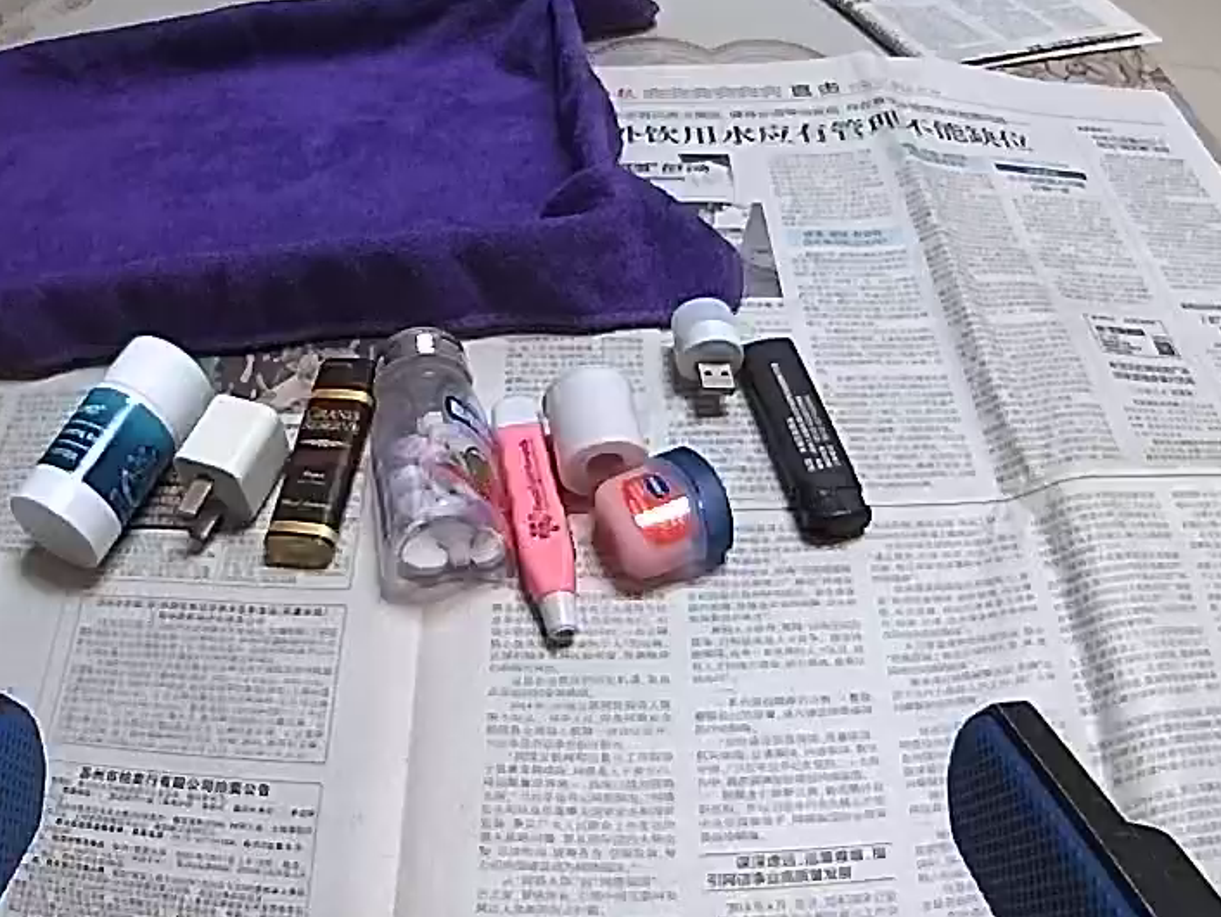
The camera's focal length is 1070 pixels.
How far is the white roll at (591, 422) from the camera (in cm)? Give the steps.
Actual size ≈ 3.5 cm
Opposite edges: (575, 369), (609, 477)
Apparent size = √((609 − 575)² + (477 − 369)²) = 113 px
Distance from the camera = focal length × actual size / apparent size = 1070 × 3.5 / 113 = 33.1 cm
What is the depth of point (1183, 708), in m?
0.26
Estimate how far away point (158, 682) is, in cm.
29.9
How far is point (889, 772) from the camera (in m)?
0.27
